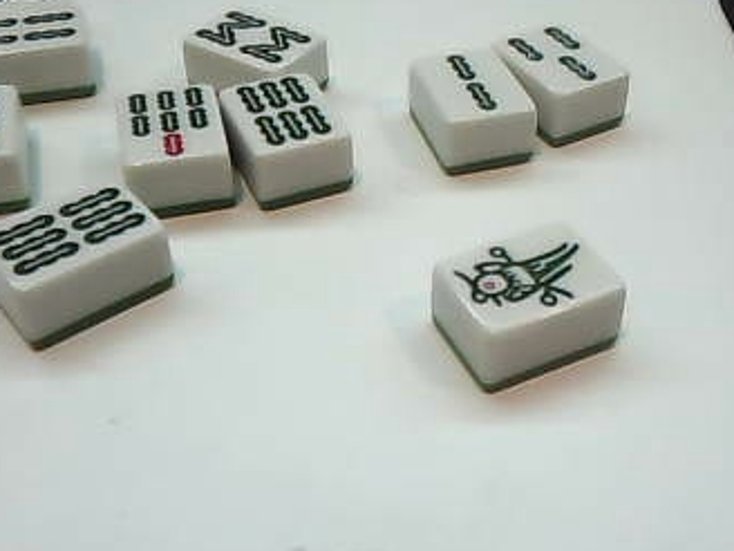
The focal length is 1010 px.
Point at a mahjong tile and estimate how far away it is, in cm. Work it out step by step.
Pixel: (66, 267)
Edges: (51, 206), (105, 316)
Span in the image = √((105 − 51)² + (316 − 206)²) = 123 px
Actual span ≈ 3.5 cm
Depth = focal length × actual span / span in the image = 1010 × 3.5 / 123 = 28.7 cm
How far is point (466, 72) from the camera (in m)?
0.35
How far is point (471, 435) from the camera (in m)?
0.26
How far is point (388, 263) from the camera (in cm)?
30.7
